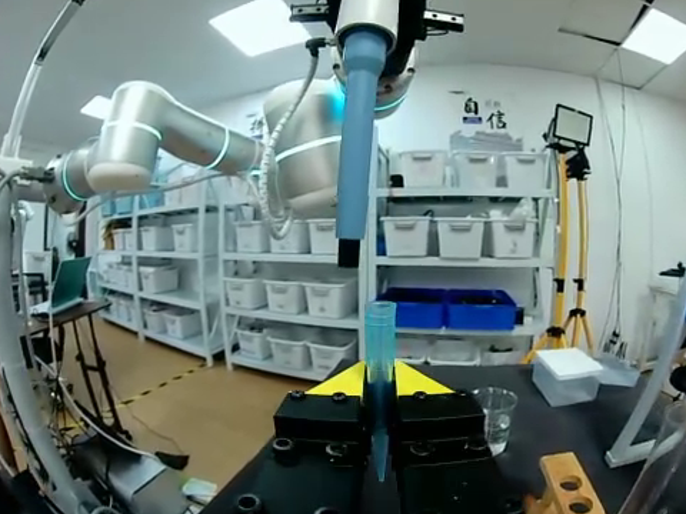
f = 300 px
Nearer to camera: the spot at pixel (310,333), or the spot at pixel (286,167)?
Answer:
spot at pixel (286,167)
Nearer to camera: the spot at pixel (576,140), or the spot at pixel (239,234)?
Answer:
spot at pixel (576,140)
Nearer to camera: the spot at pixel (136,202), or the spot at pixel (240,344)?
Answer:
spot at pixel (240,344)
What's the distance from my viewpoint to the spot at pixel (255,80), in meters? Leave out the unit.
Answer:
2.6
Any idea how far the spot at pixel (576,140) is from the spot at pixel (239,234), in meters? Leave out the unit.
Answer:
2.4
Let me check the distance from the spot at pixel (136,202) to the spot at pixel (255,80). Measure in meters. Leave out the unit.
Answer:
1.8
